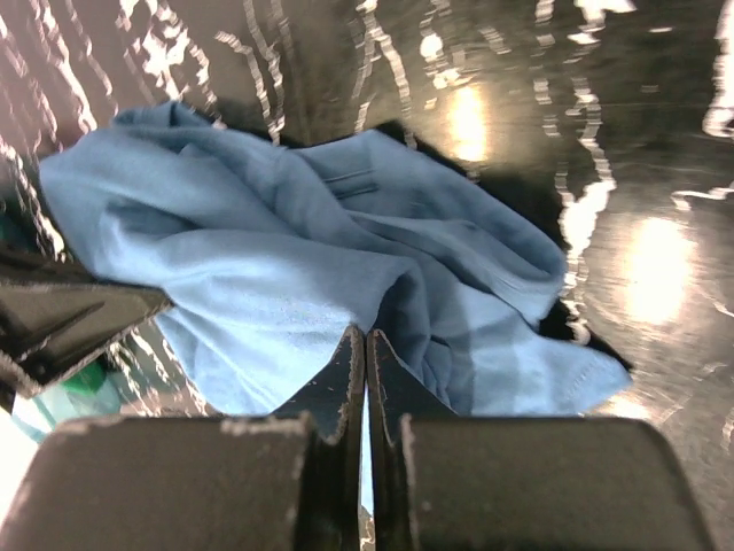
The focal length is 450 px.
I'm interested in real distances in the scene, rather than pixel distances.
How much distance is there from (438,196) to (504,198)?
27 millimetres

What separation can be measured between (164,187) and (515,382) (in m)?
0.195

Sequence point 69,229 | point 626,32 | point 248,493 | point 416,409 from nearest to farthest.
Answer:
point 248,493
point 416,409
point 626,32
point 69,229

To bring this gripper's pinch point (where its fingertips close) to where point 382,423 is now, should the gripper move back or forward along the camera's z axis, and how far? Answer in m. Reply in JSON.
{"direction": "back", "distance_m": 0.074}

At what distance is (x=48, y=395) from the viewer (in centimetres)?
52.6

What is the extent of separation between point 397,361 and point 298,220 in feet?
0.413

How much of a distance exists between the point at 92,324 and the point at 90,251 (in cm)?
4.0

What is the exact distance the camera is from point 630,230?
161 millimetres

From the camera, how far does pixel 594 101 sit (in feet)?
0.484

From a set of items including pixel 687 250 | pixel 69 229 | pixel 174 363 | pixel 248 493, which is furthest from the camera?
pixel 174 363

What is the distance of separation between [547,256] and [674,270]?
4.3 cm

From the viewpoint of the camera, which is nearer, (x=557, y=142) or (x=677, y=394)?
(x=557, y=142)

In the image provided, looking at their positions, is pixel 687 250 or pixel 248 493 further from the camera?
pixel 687 250

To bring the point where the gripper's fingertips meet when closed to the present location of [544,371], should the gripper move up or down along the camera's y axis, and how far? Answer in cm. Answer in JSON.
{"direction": "down", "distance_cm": 2.2}

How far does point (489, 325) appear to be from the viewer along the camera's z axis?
0.201m

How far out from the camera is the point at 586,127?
153 millimetres

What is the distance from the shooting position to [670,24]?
128 mm

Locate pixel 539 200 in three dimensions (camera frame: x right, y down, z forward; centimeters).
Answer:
(6.5, -3.1, 17.3)

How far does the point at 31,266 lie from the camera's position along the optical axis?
240 millimetres

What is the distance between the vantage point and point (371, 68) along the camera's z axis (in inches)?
7.21

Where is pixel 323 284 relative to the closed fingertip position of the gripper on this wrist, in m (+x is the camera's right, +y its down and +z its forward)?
(-0.018, -0.018, 0.034)

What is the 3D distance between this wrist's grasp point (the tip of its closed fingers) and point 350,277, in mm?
39

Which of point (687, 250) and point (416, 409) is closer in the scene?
point (416, 409)

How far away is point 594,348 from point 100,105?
1.073ft

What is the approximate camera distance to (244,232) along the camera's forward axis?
20.5 cm

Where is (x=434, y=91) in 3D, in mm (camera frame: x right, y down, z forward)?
(24, -74, 174)

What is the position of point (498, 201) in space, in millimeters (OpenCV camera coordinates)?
(51, -32, 180)
